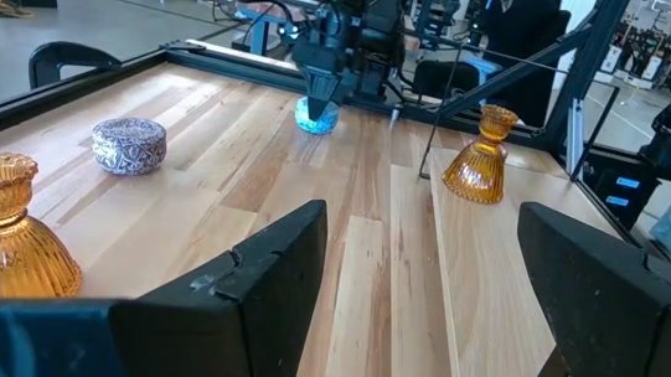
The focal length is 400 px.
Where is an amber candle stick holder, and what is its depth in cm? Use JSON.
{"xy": [475, 171], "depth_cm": 46.2}
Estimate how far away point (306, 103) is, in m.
0.600
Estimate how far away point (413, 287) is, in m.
0.352
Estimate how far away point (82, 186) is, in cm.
36.0
